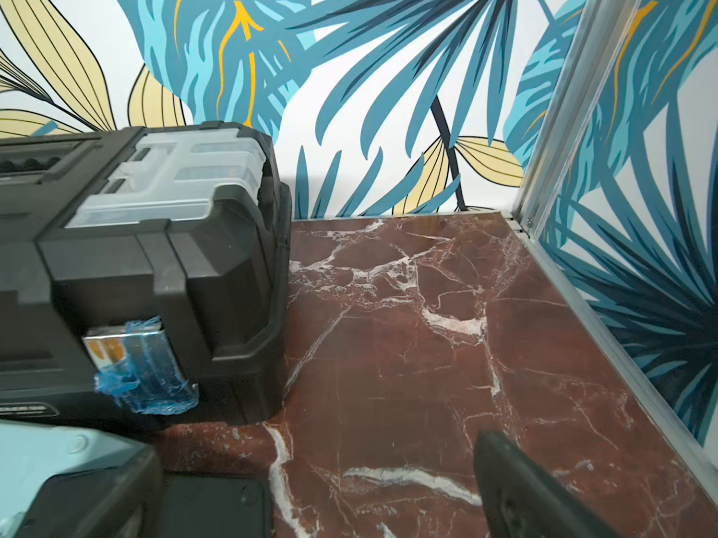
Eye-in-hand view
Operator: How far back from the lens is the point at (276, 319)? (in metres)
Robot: 0.210 m.
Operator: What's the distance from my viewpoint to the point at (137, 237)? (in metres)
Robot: 0.160 m.
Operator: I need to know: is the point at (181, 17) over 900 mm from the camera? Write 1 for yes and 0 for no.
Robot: 0
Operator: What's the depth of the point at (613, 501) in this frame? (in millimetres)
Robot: 255 mm.
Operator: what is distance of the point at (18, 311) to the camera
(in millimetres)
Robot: 157 mm.
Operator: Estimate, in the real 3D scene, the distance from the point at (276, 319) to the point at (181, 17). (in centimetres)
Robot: 36.9 cm.
